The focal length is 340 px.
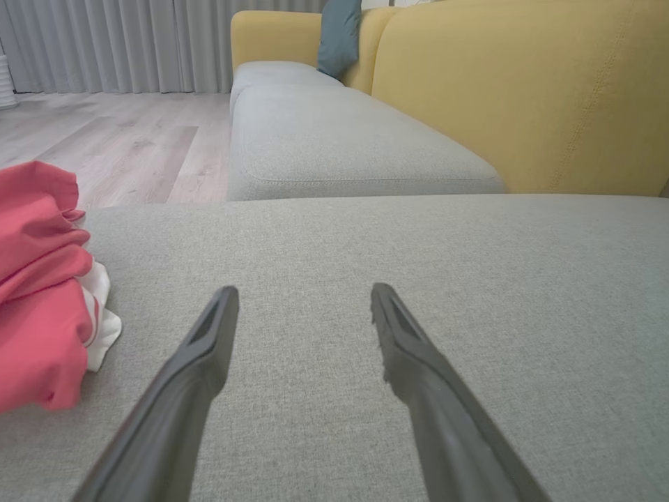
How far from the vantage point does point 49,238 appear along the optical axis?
7.90 inches

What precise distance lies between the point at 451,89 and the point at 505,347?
0.928 m

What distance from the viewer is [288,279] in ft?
0.948

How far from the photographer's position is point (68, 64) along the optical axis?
292.3 centimetres

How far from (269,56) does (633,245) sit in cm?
274.7

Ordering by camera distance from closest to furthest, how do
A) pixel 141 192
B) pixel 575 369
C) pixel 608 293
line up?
1. pixel 575 369
2. pixel 608 293
3. pixel 141 192

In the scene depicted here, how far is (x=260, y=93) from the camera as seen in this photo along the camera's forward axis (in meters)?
1.230

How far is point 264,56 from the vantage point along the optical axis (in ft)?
8.428

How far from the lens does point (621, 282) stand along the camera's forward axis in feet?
1.069

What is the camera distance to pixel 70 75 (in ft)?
9.750

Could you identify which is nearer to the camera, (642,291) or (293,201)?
(642,291)

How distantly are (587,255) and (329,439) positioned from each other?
0.329 meters

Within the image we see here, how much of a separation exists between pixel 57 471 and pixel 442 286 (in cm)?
28.8

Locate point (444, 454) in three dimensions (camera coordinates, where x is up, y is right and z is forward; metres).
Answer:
(-0.036, 0.020, 0.060)

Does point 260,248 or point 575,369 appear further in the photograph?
point 260,248

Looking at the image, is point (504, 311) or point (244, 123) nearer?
point (504, 311)

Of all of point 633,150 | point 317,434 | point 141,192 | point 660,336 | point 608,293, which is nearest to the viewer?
point 317,434

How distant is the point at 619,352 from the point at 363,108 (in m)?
0.975

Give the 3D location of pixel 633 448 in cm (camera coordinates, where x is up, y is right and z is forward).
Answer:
(-11.4, 17.3, 19.8)

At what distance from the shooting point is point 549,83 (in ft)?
2.248

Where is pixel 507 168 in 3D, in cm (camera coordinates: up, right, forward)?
(18.0, 37.7, 78.4)

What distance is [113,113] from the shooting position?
7.779 ft

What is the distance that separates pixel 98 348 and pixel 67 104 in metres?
3.370
